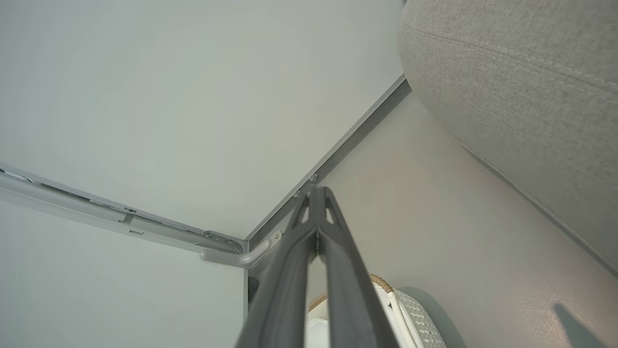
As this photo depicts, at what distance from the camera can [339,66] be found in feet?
2.02

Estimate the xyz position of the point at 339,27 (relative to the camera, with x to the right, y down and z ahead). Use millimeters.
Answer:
(75, -346, 559)

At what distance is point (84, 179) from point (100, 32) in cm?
42.2

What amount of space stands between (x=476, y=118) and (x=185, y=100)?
0.61 meters

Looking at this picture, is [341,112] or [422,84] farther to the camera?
[341,112]

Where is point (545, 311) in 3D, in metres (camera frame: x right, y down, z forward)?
(0.342, 0.199, 0.323)

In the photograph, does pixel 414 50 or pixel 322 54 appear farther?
pixel 322 54

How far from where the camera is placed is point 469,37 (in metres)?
0.22

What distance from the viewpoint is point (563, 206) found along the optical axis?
219 mm

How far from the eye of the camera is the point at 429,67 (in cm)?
28.6

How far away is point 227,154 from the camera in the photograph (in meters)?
0.71

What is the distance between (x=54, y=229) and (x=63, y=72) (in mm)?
380

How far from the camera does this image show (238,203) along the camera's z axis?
842 mm

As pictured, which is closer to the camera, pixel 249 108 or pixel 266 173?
pixel 249 108

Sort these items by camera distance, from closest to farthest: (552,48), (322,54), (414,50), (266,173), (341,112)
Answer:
(552,48) → (414,50) → (322,54) → (341,112) → (266,173)

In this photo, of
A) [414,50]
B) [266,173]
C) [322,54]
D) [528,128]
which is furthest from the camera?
[266,173]

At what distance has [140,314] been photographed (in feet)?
1.87

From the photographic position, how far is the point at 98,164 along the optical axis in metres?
0.64

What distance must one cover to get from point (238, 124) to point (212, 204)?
1.061 ft

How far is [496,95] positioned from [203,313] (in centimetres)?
80.7

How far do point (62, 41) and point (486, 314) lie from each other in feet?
3.08

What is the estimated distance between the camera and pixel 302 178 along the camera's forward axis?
82.8cm

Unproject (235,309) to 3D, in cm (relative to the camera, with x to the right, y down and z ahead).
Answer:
(-22.6, 42.6, 73.7)
